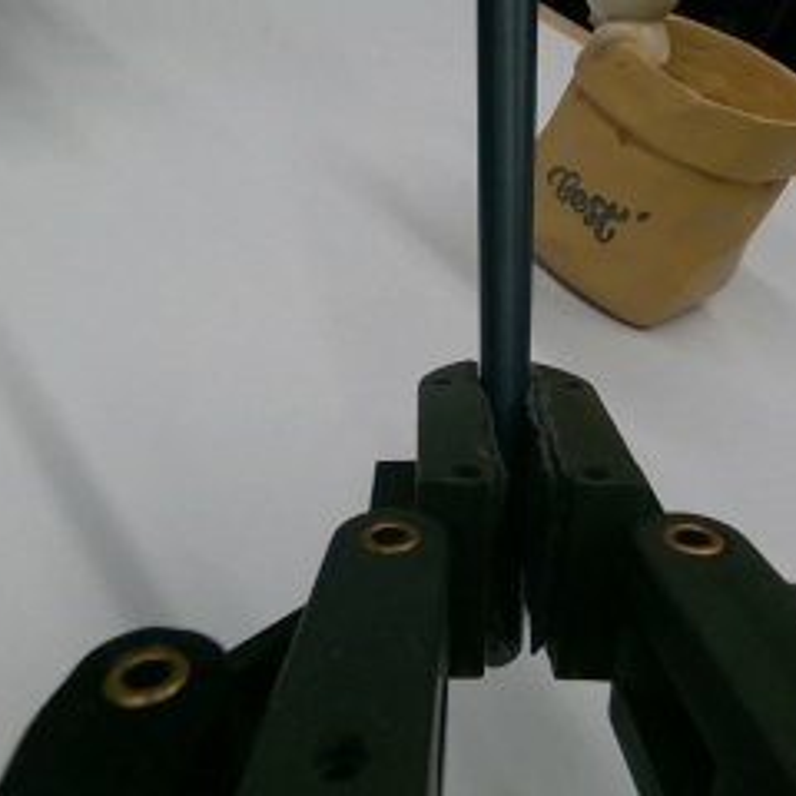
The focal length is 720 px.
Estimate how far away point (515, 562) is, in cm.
8.6
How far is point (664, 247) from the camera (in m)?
0.22
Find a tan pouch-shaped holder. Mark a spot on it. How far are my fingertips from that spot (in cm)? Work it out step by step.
Where the fingertips would meet: at (493, 439), depth: about 11.2 cm
Tan pouch-shaped holder: at (674, 144), depth: about 20.4 cm
Forward = object depth - fingertip depth = 20.4 - 11.2 = 9.2 cm
Right of the fingertips: about 5.9 cm
Down from the fingertips: about -7.8 cm
Straight-line distance = sqrt(forward^2 + right^2 + down^2) = sqrt(9.2^2 + 5.9^2 + (-7.8)^2) = 13.4 cm
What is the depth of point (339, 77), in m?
0.33
